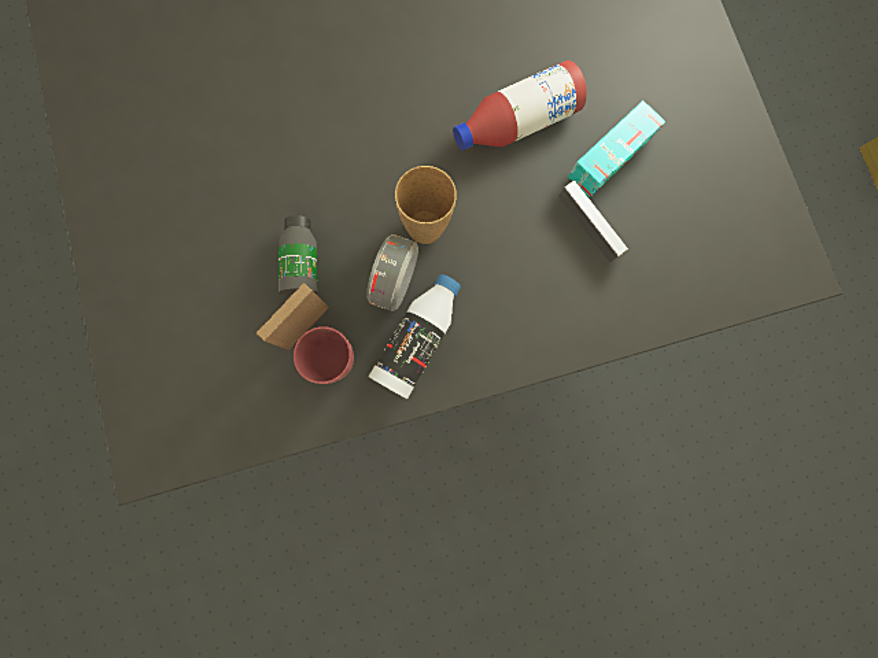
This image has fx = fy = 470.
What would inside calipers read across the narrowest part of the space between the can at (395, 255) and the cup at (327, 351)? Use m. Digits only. 0.047
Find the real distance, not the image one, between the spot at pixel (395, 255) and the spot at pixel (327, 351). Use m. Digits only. 0.152
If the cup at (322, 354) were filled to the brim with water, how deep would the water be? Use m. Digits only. 0.056
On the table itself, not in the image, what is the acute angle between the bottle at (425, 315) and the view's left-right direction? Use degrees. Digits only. 60
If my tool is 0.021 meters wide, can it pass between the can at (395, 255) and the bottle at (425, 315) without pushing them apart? no
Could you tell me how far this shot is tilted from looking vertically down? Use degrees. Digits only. 9
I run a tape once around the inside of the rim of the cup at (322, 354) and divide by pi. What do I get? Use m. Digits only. 0.058
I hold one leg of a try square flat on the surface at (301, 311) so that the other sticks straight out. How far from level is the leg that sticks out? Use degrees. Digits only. 1
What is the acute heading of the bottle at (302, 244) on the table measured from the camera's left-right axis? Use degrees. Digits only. 87
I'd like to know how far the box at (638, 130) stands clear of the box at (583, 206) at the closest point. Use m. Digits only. 0.013
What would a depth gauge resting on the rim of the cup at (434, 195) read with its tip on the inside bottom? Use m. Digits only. 0.094
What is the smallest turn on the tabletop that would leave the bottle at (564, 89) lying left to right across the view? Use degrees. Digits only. 27
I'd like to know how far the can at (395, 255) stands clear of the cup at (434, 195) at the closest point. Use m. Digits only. 0.008
